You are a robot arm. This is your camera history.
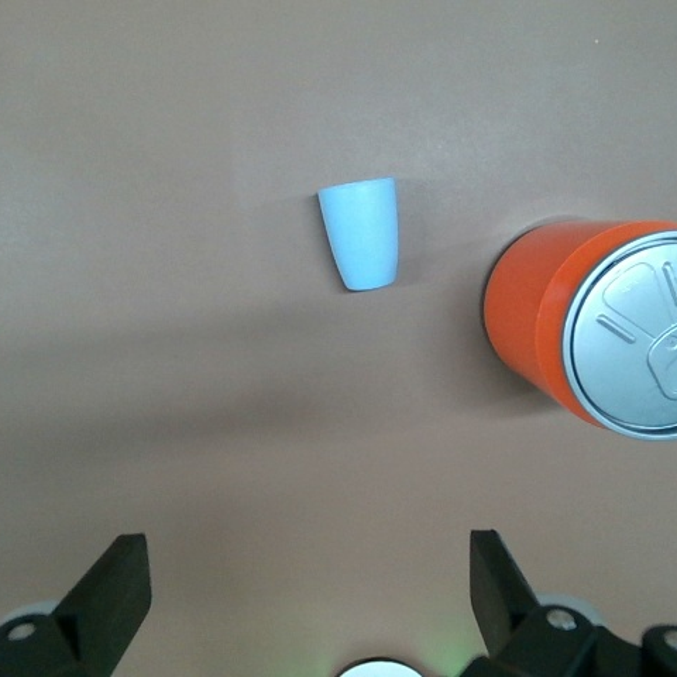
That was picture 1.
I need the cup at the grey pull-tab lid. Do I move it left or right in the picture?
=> right
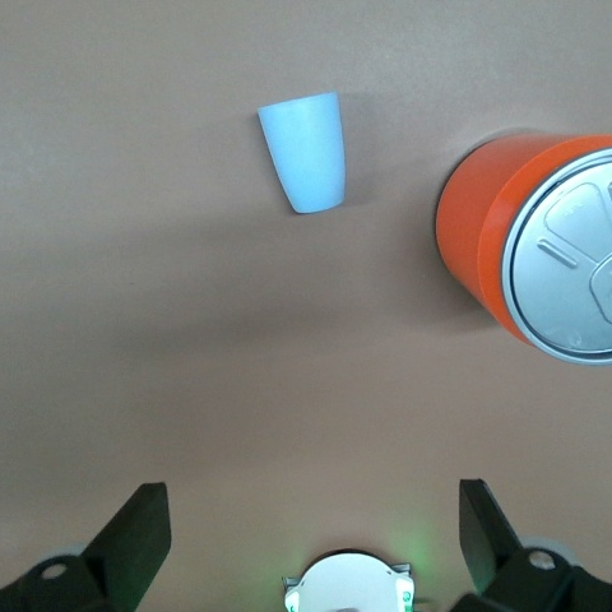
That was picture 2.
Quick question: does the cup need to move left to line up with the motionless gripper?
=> No
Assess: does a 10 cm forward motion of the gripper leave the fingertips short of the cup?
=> Yes
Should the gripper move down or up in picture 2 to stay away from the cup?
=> down
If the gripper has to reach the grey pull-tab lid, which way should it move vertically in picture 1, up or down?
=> up
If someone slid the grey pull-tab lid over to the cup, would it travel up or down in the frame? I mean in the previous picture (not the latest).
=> up
